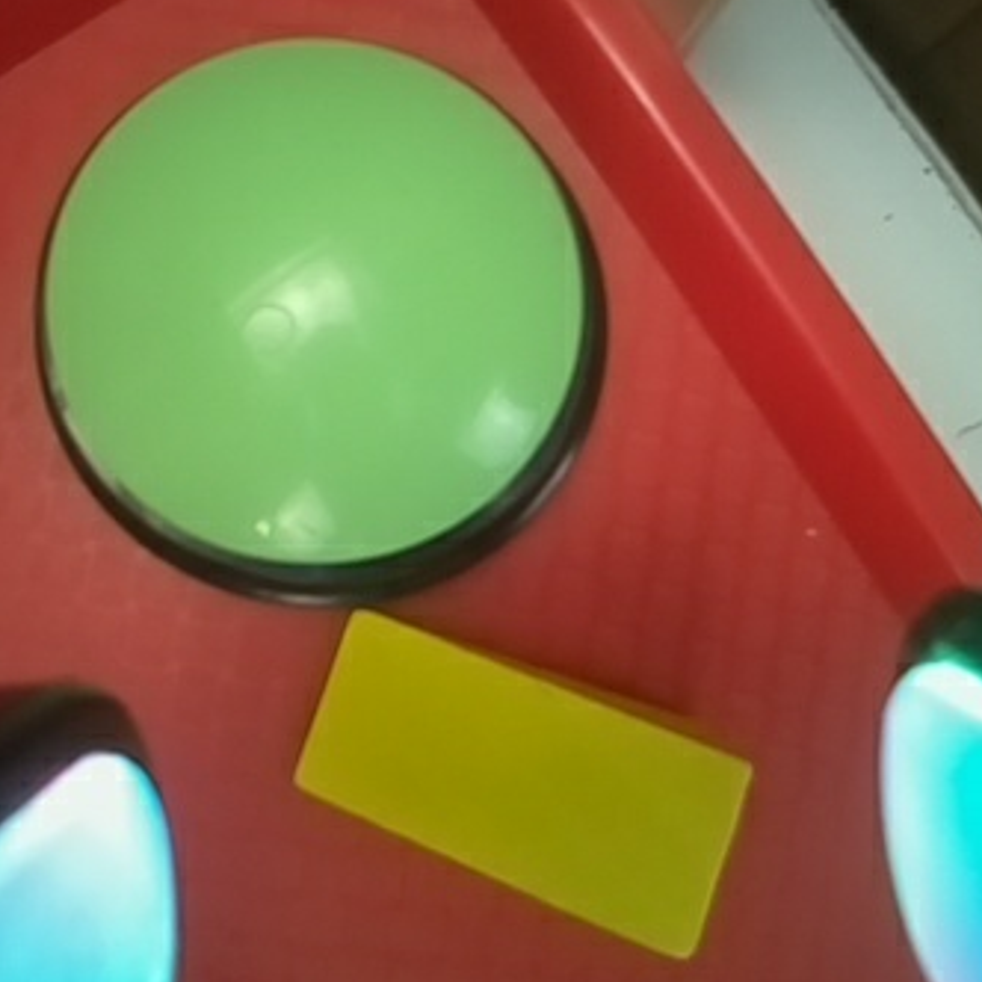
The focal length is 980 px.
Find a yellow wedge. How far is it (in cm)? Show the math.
Location: (522, 782)
Edge pixels: (320, 698), (724, 865)
Span in pixels = √((724 - 320)² + (865 - 698)²) = 437 px
Physical span ≈ 6.3 cm
Distance from the camera = focal length × physical span / span in pixels = 980 × 6.3 / 437 = 14.1 cm
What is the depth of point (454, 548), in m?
0.137
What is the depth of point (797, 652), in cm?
16.4
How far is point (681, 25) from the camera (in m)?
0.147
